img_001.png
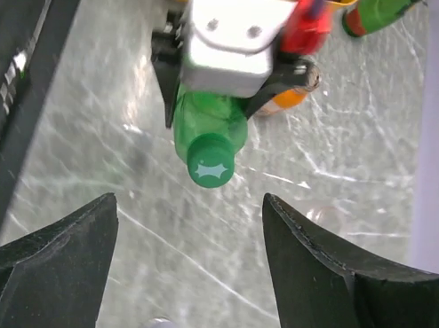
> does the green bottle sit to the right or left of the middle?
Right.
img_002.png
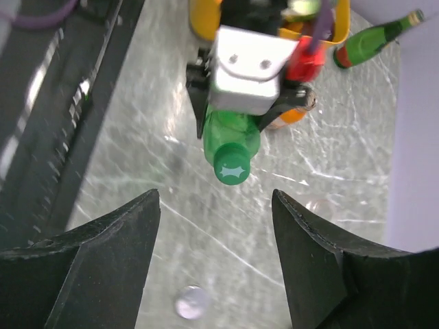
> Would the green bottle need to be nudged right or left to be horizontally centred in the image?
Left.
